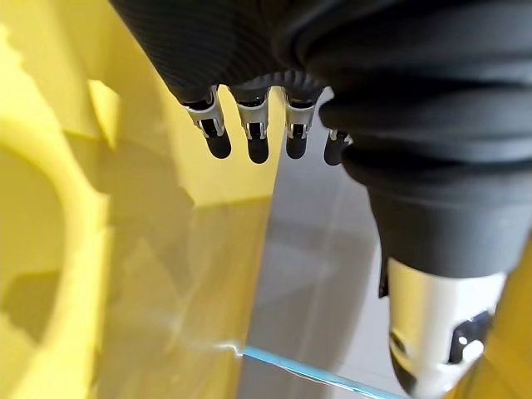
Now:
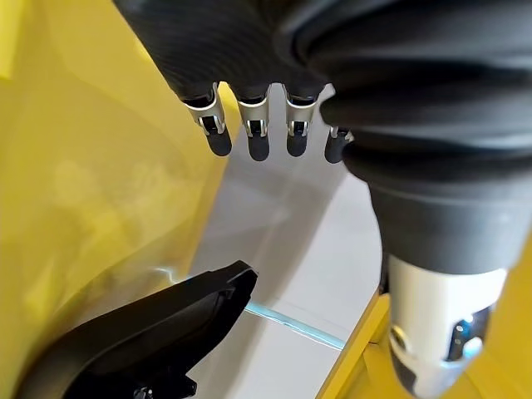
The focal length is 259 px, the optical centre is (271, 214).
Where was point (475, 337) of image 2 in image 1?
on the gripper
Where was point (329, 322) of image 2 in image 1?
hidden
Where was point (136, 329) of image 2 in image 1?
out of view
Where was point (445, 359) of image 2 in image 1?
on the gripper
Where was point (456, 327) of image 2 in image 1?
on the gripper
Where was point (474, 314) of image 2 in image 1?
on the gripper
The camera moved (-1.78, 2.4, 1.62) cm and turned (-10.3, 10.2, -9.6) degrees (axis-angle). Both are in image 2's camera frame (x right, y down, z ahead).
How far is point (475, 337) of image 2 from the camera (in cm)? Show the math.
In image 1: it moves with the camera, so can't triangulate
Depth ≈ 6.1 cm
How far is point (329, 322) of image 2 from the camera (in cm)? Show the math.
In image 1: hidden, so can't triangulate
Depth ≈ 62.4 cm
